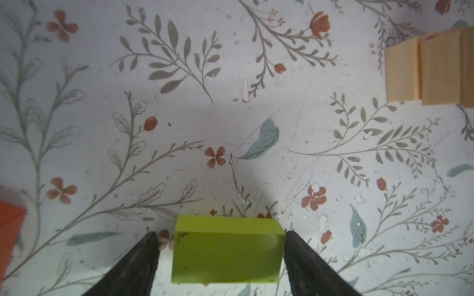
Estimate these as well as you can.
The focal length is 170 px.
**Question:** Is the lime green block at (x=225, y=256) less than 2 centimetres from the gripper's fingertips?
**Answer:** Yes.

